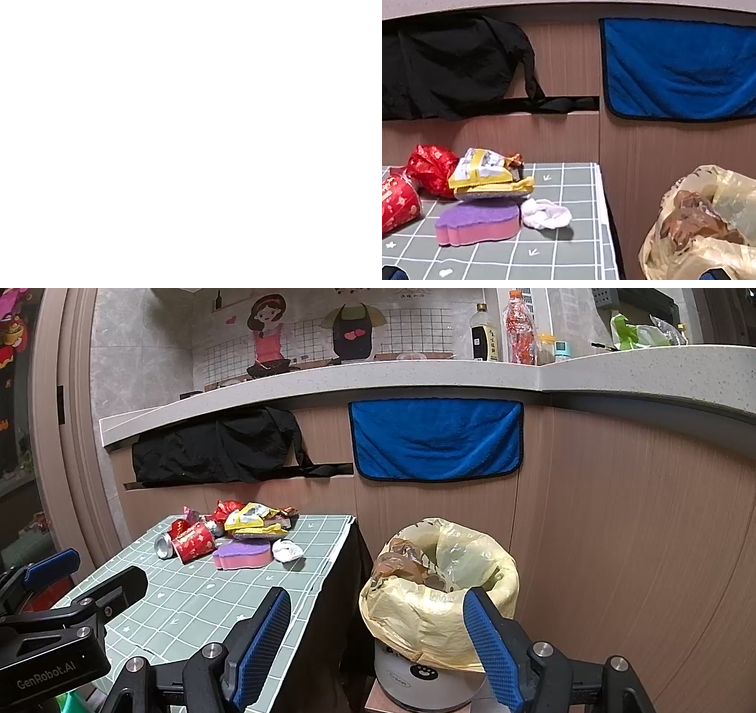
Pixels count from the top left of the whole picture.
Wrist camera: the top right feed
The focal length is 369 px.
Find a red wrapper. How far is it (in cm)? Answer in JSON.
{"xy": [430, 168], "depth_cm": 53.2}
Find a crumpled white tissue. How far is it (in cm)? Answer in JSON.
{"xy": [547, 214], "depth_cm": 47.6}
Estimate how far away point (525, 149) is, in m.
0.66
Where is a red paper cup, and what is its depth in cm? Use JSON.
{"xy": [388, 205], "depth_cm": 45.9}
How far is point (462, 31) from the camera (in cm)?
57.3
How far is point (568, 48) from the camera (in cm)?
58.8
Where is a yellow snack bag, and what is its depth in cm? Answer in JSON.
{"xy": [486, 174], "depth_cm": 45.6}
